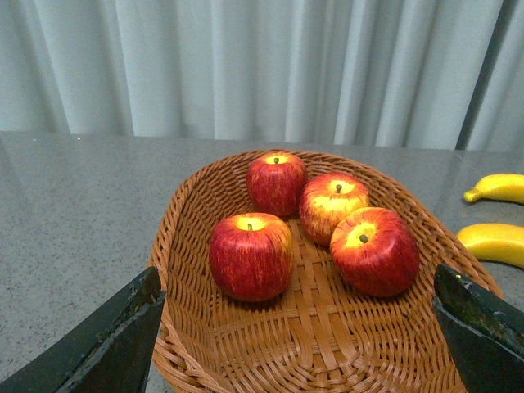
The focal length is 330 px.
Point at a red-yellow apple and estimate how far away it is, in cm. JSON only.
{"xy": [333, 194], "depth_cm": 31.2}
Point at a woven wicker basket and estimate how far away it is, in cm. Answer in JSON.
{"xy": [324, 337], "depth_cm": 24.5}
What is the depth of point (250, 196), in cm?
37.2
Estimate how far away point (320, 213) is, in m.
0.308
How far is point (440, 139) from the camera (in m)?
0.646
